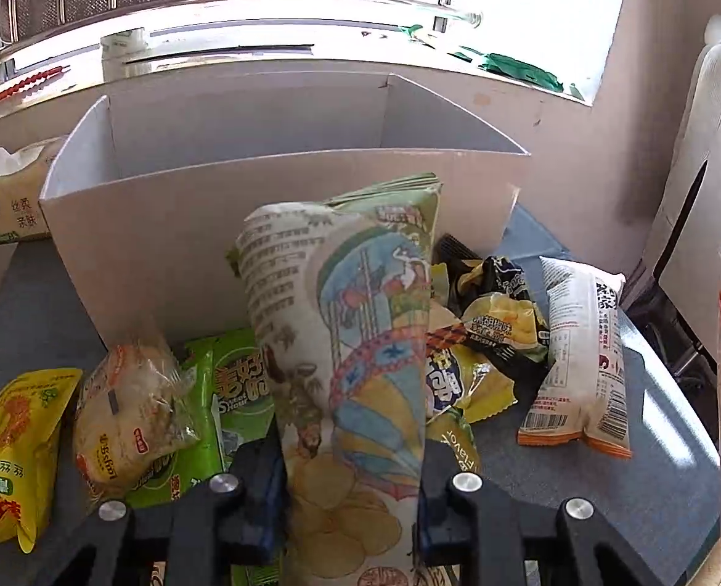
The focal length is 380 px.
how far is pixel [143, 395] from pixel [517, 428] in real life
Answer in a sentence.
Measured in 3D, the distance from pixel [517, 428] to pixel [143, 395] is 20.9 cm.
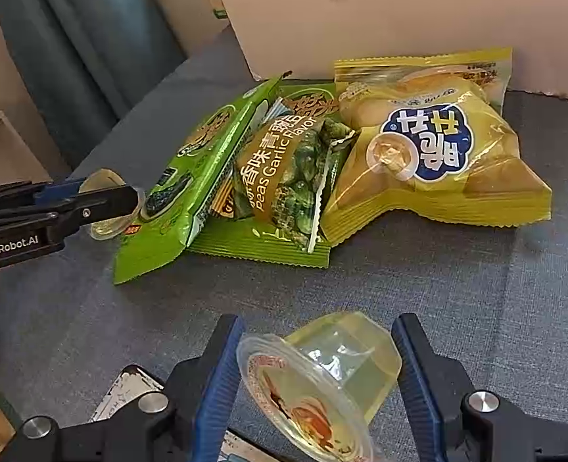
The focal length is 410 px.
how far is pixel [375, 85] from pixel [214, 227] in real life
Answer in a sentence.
Measured in 3D, the distance from pixel [214, 227] to pixel [375, 85] is 11.5 cm.
